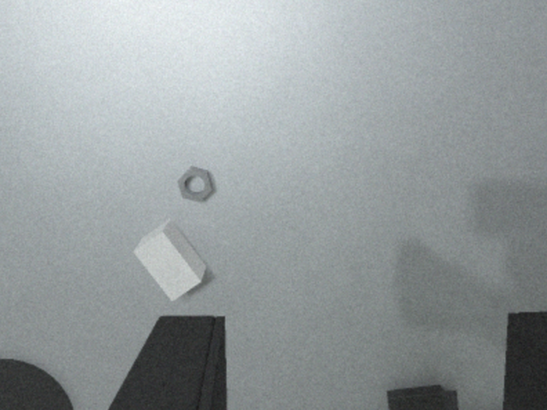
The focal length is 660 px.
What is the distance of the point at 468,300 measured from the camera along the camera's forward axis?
0.441m

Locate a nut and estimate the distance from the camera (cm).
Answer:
(188, 191), 41.8 cm

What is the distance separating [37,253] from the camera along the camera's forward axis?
43.6 cm

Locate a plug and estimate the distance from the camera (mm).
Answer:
(420, 403), 448 mm

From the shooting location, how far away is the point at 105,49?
40.3 centimetres

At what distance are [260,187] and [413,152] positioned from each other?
0.099 m

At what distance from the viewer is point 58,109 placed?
1.352 ft

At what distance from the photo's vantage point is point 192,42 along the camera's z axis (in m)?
0.401

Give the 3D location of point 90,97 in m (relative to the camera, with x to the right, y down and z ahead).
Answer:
(-0.115, -0.067, 0.410)

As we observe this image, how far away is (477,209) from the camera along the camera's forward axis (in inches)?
16.75

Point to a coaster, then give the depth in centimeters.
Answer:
(6, 407), 45.9 centimeters

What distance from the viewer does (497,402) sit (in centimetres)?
45.9

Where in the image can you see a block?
(170, 260)

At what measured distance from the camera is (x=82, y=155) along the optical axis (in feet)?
1.375

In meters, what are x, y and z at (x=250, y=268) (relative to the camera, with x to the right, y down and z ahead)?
(-0.015, 0.041, 0.437)
